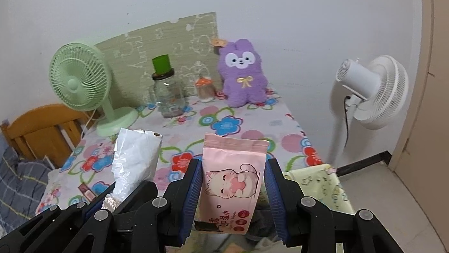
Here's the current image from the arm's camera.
Taking the white floor fan at (378, 86) as the fixed target, in which direction, right or left, must the pink tissue pack at (233, 163) travel within the frame?
(A) left (B) right

B

Which is it in the photo: is the white floor fan at (378, 86) up or down from the pink tissue pack at (233, 163)?
(A) down (B) up

B

If the robot picked up the white floor fan at (378, 86), which horizontal direction would it need to carry it to reach the purple plush bunny at (240, 71)?
(A) right (B) left

B

Would you say the purple plush bunny at (240, 71) is wider than 5 centimeters?
(A) Yes (B) No

A

Relative to the photo, should the purple plush bunny at (240, 71) be pushed down or up so it arrives at the pink tissue pack at (233, 163)?
(A) down (B) up

A

Which way, closer to the camera or farther from it, must the purple plush bunny at (240, 71) be carried to arrive at the pink tissue pack at (233, 163)?
(A) farther (B) closer

B

